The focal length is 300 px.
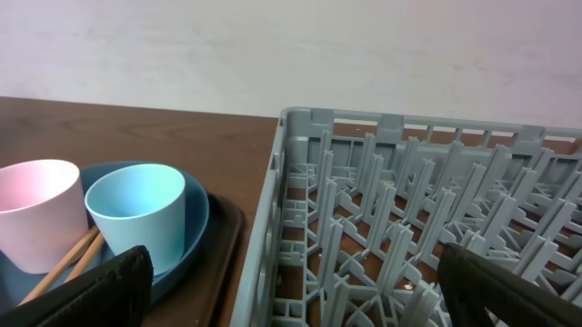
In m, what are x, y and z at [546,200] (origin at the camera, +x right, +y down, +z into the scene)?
(0.335, 0.050, 0.380)

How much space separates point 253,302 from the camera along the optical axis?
6.29 inches

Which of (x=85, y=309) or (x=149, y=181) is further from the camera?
(x=149, y=181)

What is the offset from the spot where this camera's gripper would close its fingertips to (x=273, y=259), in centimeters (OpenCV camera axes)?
(-1.2, 4.6, 14.9)

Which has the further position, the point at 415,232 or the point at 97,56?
the point at 97,56

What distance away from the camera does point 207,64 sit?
22.55 inches

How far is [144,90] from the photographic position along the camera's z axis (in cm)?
60.9

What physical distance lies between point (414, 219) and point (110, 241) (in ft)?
1.027

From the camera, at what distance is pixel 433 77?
0.558m

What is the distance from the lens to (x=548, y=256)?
286 mm

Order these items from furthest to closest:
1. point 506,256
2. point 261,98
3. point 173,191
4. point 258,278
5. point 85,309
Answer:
1. point 261,98
2. point 506,256
3. point 173,191
4. point 258,278
5. point 85,309

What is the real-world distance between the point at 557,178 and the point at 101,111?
31.36 inches

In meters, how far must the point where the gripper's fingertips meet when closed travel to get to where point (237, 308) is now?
0.075

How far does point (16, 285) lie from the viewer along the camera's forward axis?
251 millimetres

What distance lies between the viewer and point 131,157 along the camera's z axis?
1.494 feet

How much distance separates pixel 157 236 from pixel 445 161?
356 millimetres

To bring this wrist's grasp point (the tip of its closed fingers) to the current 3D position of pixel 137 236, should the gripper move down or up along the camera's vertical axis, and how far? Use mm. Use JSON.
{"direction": "down", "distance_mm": 23}

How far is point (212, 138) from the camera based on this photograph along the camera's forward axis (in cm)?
52.5

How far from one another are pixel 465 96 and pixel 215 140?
484 mm

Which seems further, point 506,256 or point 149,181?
point 506,256

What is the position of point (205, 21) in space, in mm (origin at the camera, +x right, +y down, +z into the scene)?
(-151, -257, 534)

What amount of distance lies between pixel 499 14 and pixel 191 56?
553mm

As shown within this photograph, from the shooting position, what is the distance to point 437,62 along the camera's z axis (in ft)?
1.781

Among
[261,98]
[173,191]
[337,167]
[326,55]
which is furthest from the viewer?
[261,98]

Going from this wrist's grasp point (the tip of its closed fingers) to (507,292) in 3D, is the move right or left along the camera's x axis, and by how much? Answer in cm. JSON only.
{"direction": "right", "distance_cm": 5.0}

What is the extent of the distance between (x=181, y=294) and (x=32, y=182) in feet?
0.570

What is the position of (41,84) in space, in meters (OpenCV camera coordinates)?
(-0.523, -0.166, 0.618)
